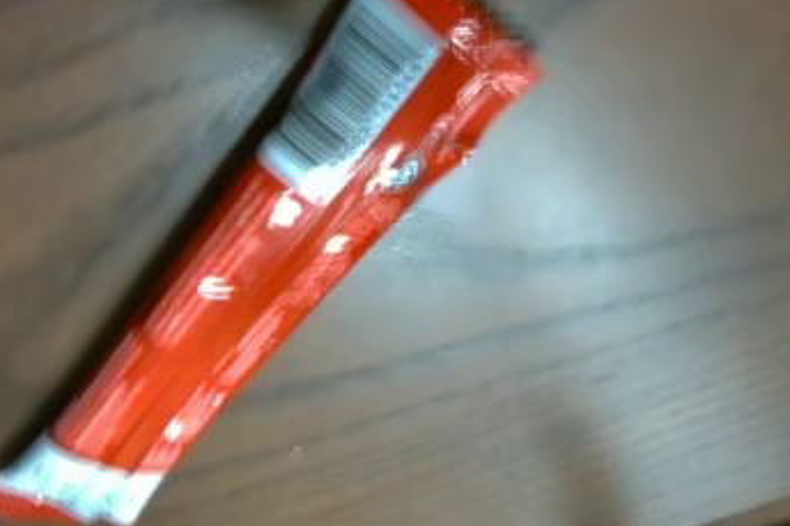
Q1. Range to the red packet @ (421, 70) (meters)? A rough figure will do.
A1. It's roughly 0.12 m from the lens.

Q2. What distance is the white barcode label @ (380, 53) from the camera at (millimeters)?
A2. 117 mm, roughly.

